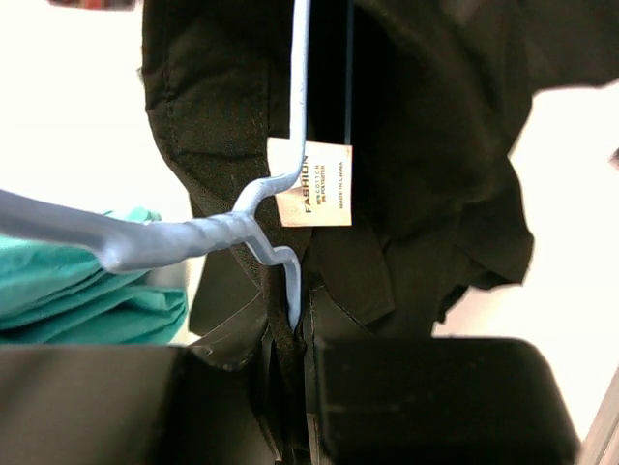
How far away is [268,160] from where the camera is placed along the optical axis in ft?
0.385

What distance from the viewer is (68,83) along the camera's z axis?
413 mm

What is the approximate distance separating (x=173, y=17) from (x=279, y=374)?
0.341 feet

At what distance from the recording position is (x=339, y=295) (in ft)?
0.548

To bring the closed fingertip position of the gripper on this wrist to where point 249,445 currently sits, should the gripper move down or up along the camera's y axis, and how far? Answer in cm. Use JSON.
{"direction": "down", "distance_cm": 2.2}

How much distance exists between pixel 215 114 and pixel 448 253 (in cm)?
15.7

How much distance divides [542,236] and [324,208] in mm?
224

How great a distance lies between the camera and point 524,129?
0.283 metres

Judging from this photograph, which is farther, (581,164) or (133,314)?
(133,314)

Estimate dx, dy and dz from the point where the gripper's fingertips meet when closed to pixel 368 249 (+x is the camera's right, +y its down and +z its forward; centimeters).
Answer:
(3.3, -1.1, 3.1)

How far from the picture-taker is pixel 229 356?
68 mm

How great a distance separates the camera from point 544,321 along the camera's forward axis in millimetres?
276

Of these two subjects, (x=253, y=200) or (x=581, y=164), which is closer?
(x=253, y=200)

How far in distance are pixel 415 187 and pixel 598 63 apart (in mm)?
189

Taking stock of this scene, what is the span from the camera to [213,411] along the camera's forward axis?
5.2 cm

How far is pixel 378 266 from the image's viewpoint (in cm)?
18.4

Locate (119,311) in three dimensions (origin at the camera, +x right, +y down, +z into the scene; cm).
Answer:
(-15.2, 5.8, 29.5)

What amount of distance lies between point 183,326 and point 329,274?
0.247 meters

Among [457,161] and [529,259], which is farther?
[529,259]

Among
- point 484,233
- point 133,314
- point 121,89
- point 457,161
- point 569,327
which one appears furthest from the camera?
point 121,89

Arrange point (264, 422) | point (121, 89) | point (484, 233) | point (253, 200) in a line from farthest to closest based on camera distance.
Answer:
point (121, 89), point (484, 233), point (253, 200), point (264, 422)

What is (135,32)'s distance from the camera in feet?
1.267

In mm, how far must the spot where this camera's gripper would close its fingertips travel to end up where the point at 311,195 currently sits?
39

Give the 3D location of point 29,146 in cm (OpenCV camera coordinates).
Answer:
(-32.5, -10.4, 42.9)

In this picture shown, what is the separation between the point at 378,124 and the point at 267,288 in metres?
0.127

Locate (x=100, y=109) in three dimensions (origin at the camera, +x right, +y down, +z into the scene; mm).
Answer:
(-226, -136, 399)

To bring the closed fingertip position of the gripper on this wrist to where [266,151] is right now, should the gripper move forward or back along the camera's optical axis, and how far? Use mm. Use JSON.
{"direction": "back", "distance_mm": 32}
